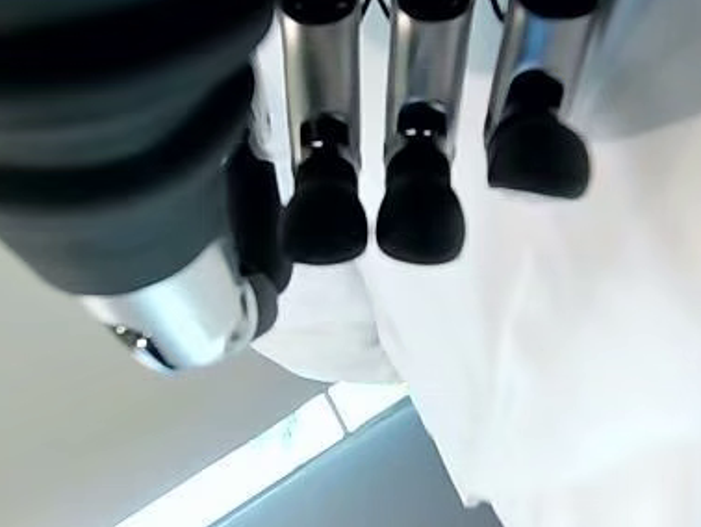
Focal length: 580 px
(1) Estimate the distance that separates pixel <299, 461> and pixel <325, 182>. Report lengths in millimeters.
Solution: 1022
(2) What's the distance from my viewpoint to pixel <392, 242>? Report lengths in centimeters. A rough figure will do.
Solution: 12
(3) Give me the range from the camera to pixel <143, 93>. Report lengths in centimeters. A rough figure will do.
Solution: 6
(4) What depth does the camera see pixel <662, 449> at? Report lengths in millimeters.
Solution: 214
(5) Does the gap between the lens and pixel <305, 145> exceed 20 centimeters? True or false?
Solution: false
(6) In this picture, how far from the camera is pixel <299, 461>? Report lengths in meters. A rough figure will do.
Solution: 1.08
